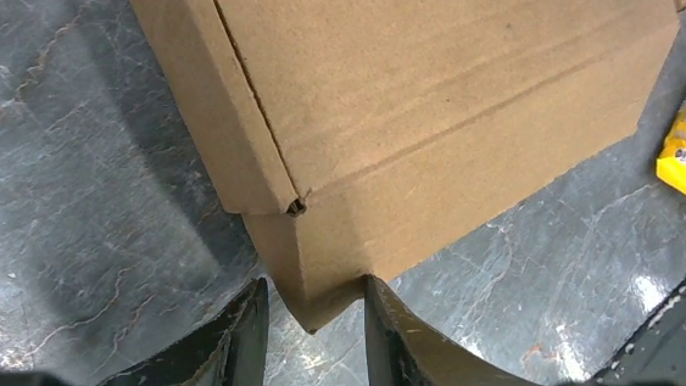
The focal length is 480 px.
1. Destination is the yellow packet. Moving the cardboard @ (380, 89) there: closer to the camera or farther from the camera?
farther
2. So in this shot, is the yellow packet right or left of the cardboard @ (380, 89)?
right
